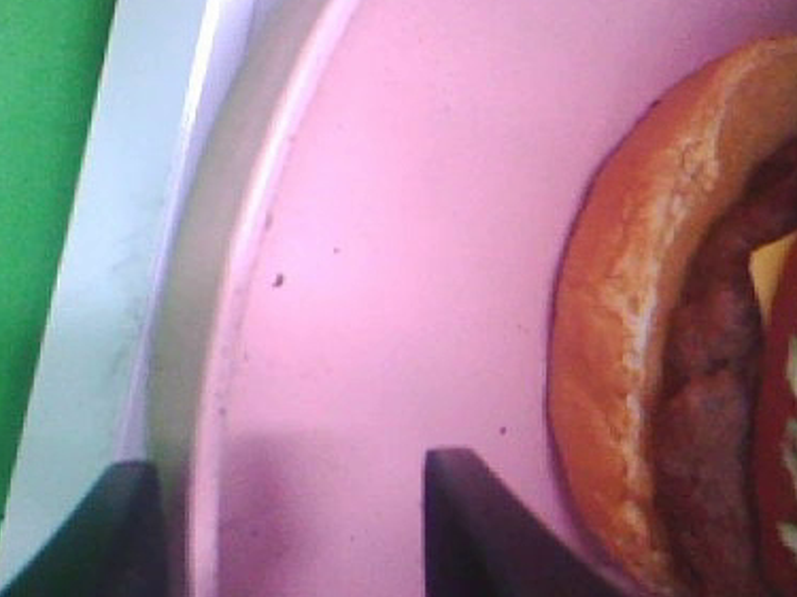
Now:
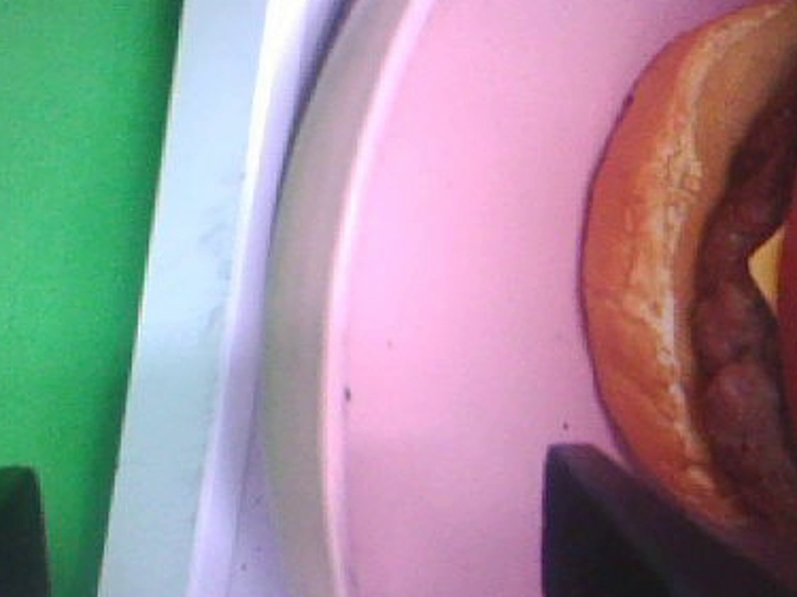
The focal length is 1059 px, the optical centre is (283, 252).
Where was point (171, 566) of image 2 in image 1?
out of view
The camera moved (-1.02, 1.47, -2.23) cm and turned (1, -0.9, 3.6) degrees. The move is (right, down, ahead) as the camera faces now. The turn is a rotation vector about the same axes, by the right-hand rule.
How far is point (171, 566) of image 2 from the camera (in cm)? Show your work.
Same point in image 1: out of view, so can't triangulate
Depth ≈ 17.5 cm
